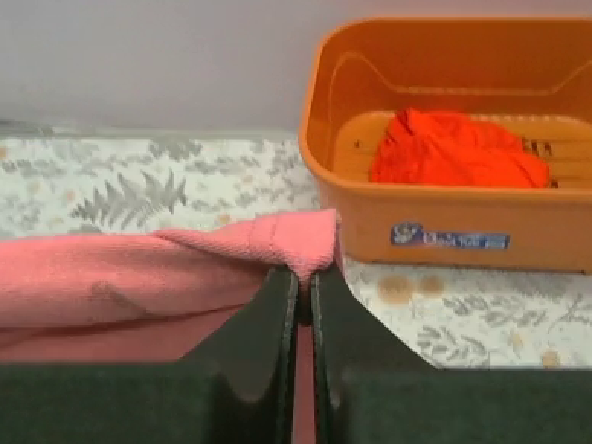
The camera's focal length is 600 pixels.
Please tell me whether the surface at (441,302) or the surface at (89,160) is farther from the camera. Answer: the surface at (89,160)
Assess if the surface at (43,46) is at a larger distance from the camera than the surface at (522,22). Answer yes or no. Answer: yes
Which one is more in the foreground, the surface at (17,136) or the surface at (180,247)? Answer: the surface at (180,247)
